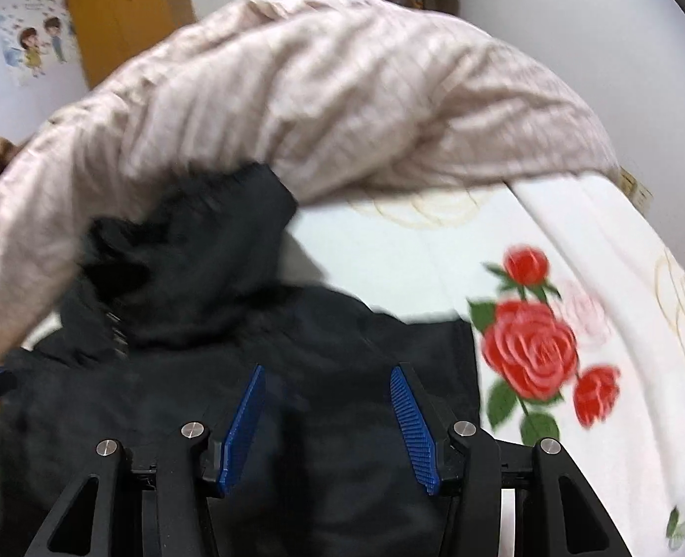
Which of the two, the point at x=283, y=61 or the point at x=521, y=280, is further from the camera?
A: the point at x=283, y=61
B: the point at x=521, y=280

A

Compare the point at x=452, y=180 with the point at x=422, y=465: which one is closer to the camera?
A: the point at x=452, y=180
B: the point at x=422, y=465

B

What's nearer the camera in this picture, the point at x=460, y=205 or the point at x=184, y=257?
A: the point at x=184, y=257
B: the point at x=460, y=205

A

